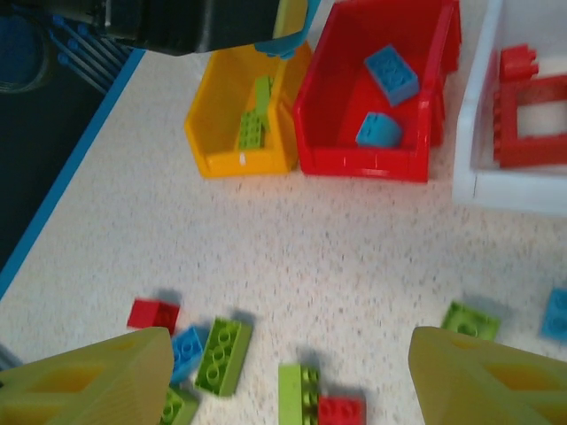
Question: If the photo were rotated 90 degrees clockwise, which would be further left: the small square lime green brick at [463, 319] or the blue brick at [392, 74]?
Answer: The small square lime green brick.

Question: If they were exactly equal in size, which would fill more of the frame: the small square lime green brick at [463, 319] or the blue brick at [392, 74]?
Answer: The small square lime green brick.

Question: Turn the image upside down: which of the blue brick at [392, 74] or the small square lime green brick at [463, 319] would now appear lower?
Answer: The blue brick.

